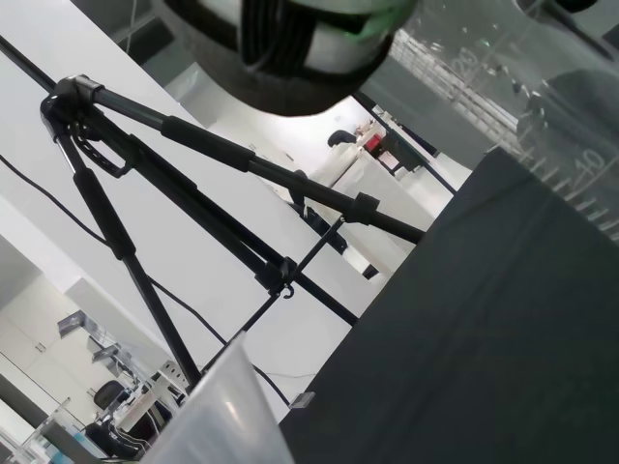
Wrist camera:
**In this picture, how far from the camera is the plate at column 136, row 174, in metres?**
Not in the image

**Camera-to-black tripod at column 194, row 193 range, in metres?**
0.921 m

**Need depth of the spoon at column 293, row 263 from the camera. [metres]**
No spoon in view

